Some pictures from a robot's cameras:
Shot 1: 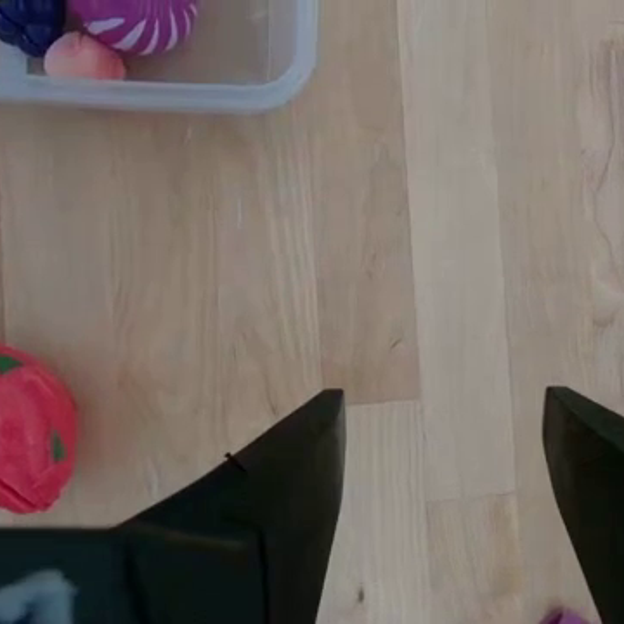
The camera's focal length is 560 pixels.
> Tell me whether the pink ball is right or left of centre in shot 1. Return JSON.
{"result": "left"}
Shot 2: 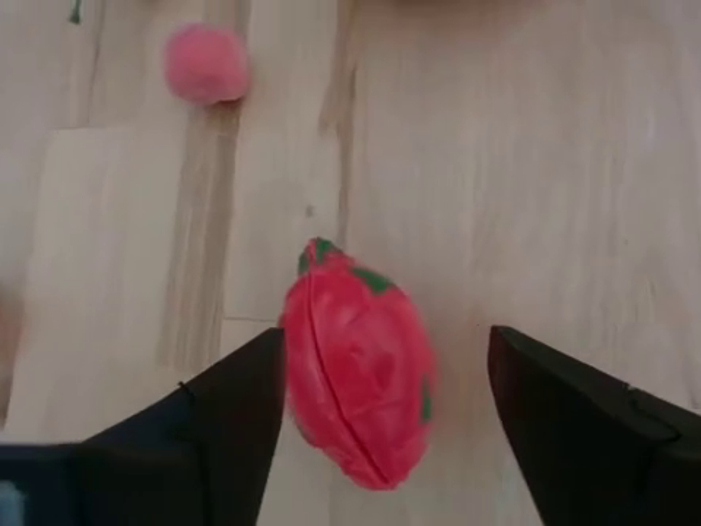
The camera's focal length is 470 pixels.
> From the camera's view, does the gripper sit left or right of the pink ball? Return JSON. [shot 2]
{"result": "right"}
